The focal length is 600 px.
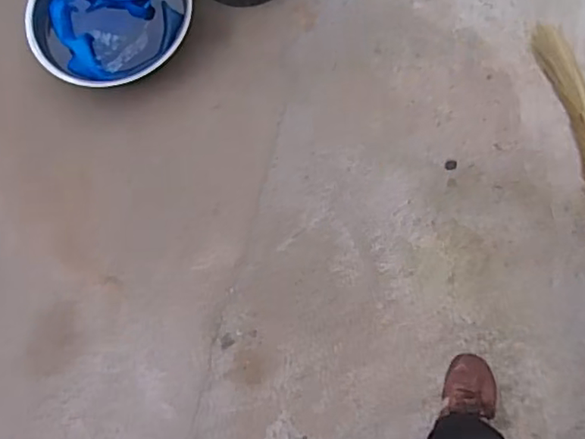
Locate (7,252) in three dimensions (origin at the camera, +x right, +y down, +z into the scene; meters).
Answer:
(-0.585, 0.064, 1.229)

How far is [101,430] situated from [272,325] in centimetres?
37.4

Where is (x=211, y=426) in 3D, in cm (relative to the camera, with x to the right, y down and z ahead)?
(-15.6, 39.3, 119.0)

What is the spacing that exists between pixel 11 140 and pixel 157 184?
31.8cm

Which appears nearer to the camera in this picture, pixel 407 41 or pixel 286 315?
pixel 286 315

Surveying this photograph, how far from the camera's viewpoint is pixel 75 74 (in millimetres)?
1248

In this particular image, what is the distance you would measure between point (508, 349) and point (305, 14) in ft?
2.751

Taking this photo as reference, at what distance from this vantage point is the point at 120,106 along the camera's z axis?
128.5 cm

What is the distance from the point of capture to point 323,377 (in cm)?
120.1

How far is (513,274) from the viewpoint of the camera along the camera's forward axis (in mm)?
1235

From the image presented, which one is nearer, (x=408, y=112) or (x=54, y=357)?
(x=54, y=357)

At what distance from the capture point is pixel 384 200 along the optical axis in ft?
4.204

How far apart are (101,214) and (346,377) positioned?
60.0 cm

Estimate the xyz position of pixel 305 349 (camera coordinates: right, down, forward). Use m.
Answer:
(0.024, 0.253, 1.208)

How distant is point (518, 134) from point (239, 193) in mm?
625

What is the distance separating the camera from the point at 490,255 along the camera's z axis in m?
1.245

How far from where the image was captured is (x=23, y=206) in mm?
1242

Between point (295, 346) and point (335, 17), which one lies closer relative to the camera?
point (295, 346)

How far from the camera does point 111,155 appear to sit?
1273 millimetres

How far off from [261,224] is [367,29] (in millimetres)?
509

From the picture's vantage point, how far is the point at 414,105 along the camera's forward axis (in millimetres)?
1317
